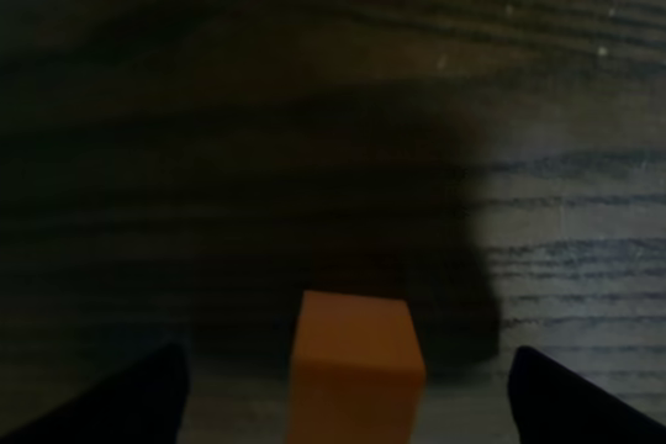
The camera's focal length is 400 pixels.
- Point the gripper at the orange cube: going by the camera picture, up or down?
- Up.
